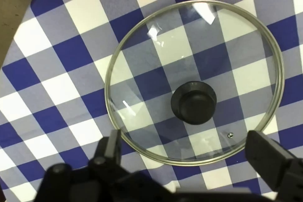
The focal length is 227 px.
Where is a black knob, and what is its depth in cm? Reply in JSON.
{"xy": [196, 105], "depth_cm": 27.4}
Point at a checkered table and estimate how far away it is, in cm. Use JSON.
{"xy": [43, 136], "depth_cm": 37.9}
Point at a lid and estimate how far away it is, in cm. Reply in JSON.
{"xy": [194, 74], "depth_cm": 31.4}
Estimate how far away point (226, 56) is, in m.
0.30
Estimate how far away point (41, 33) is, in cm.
30.6
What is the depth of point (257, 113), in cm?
33.1
